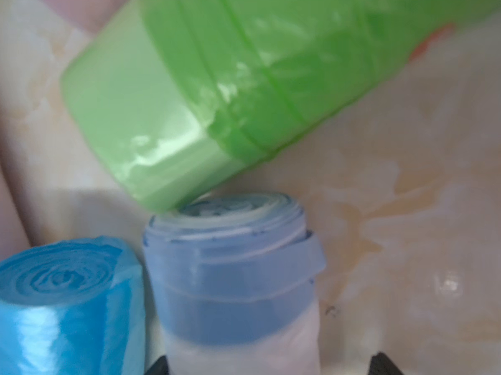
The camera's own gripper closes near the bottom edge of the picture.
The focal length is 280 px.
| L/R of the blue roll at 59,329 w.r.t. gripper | Left. |
